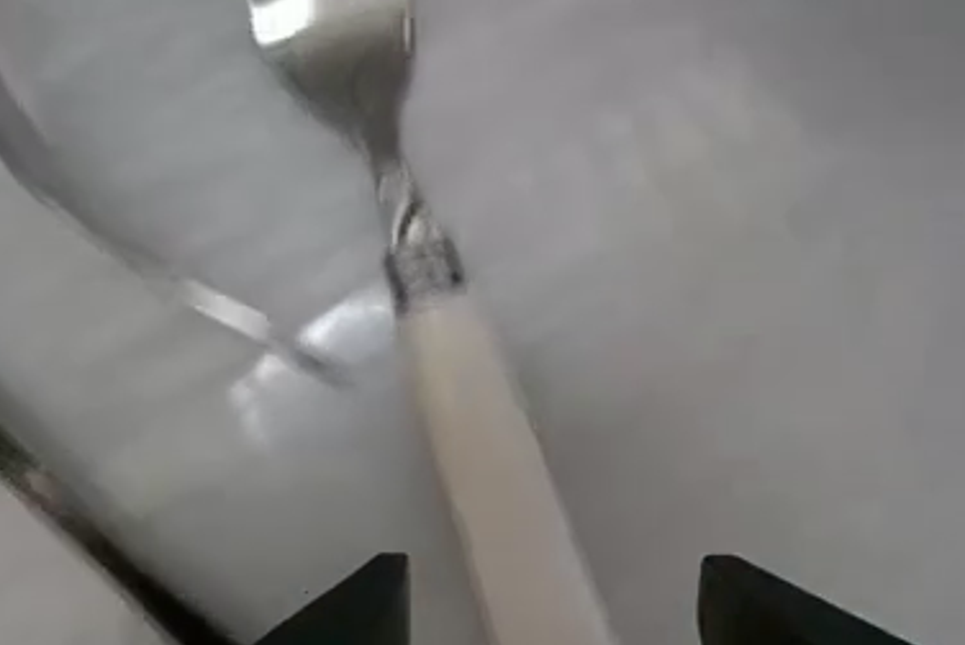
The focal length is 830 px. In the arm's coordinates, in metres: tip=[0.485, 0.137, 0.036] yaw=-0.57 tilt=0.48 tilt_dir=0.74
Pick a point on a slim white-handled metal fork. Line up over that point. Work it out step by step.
Slim white-handled metal fork: at (486, 502)
Spot straight below the gripper: (518, 581)
Gap right in the picture ≈ -0.005 m
Gap up in the picture ≈ 0.012 m
Picture right, in the arm's axes = (cos(yaw), sin(yaw)) = (cos(-0.57), sin(-0.57)) = (0.842, -0.540)
Picture up, in the arm's axes = (-sin(yaw), cos(yaw)) = (0.540, 0.842)
Move = gap right × picture right + gap up × picture up = -0.005 × (0.842, -0.540) + 0.012 × (0.540, 0.842) = (0.002, 0.013) m
Target = tip + move = (0.485, 0.137) + (0.002, 0.013) = (0.487, 0.150) m
Length of the move = √(0.002² + 0.013²) = 0.013 m
Already lined up (within 0.02 m)? 0.013 < 0.02, so yes
